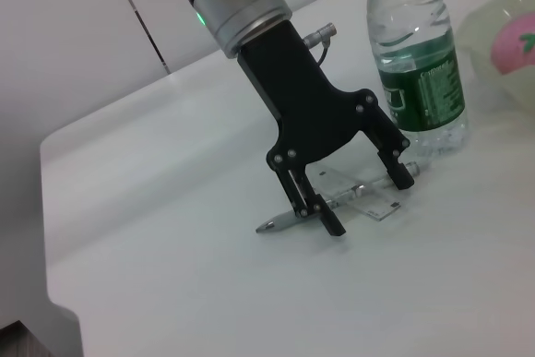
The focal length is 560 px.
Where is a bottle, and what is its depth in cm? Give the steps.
Position in the image: (409, 23)
Opposite edges: (377, 66), (455, 50)
Apparent size = sqrt((455 - 377)**2 + (66 - 50)**2) = 80 px
Real size ~ 5.7 cm
Distance from the camera = focal length * real size / apparent size = 560 * 5.7 / 80 = 39.9 cm
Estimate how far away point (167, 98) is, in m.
0.763
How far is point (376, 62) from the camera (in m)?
0.426
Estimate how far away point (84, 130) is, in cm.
76.7
